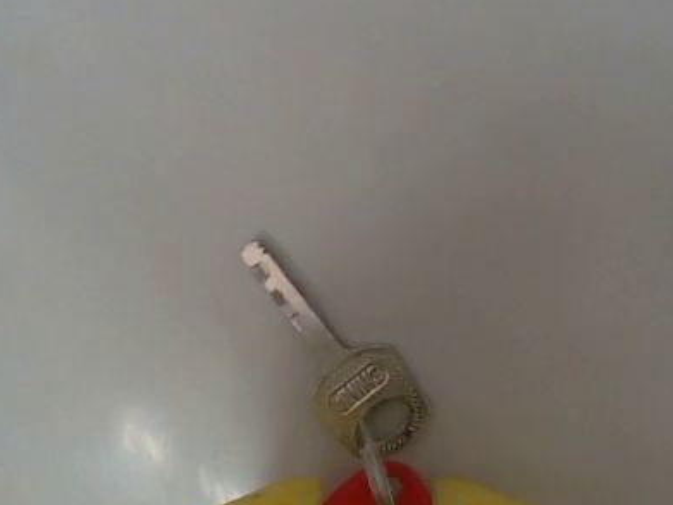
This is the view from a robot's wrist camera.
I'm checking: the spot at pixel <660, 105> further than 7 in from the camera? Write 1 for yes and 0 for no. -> 0
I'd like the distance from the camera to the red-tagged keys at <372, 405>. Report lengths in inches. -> 3.7 in.
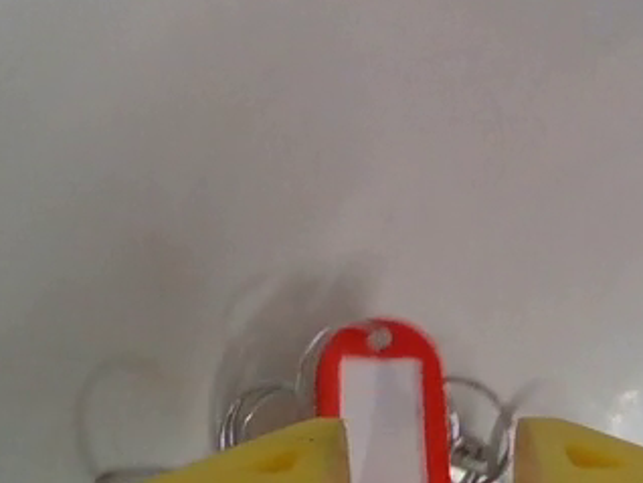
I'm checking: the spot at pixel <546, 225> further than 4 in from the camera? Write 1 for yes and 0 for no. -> 1
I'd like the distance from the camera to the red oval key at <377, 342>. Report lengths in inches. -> 5.3 in.
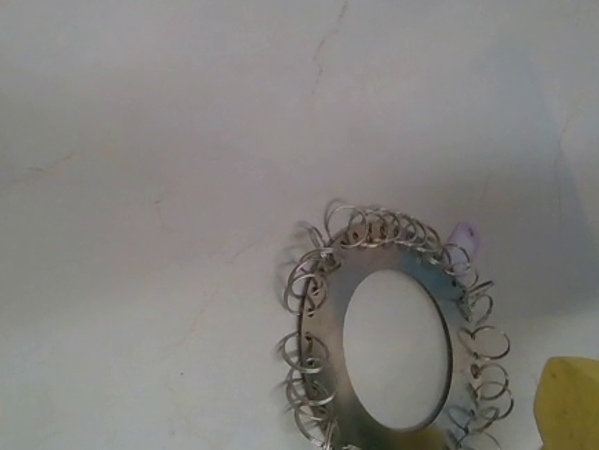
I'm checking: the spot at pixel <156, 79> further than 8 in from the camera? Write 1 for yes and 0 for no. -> 1
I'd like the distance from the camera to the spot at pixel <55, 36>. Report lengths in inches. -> 8.7 in.
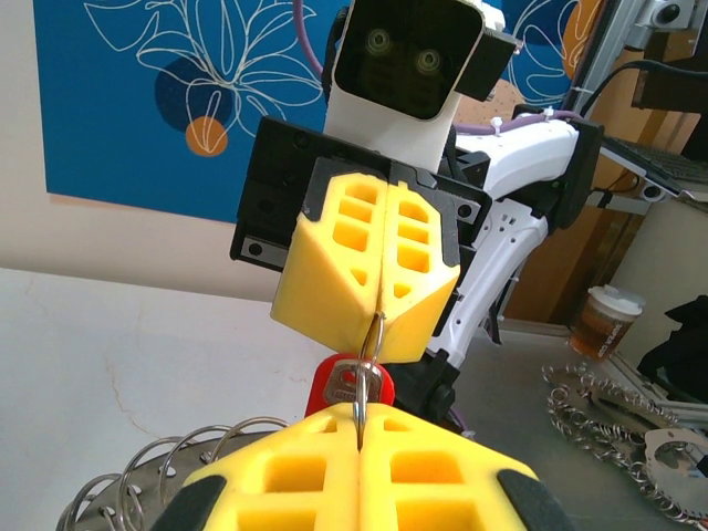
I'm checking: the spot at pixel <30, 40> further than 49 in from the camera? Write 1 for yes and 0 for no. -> 0
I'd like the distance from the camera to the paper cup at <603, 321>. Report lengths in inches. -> 32.1 in.
